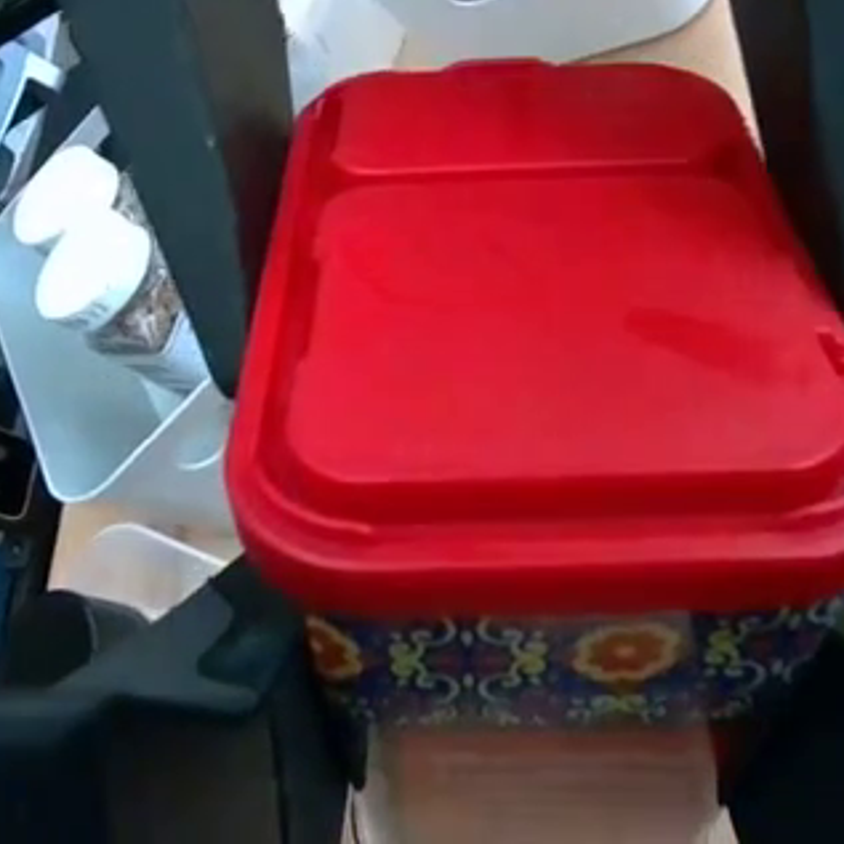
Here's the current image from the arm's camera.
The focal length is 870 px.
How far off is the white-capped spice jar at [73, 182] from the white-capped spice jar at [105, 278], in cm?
6.1 centimeters.
